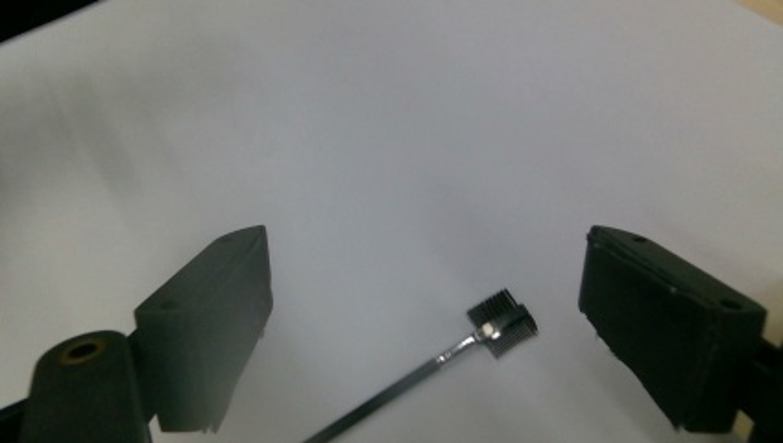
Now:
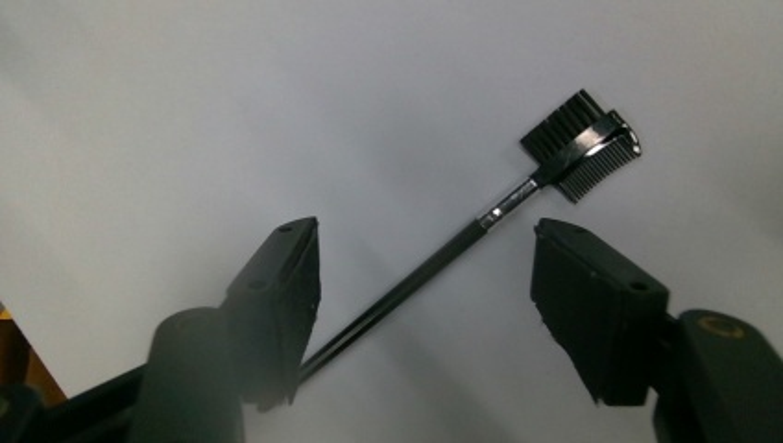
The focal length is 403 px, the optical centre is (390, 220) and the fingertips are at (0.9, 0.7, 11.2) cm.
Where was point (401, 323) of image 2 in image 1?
[373, 427]
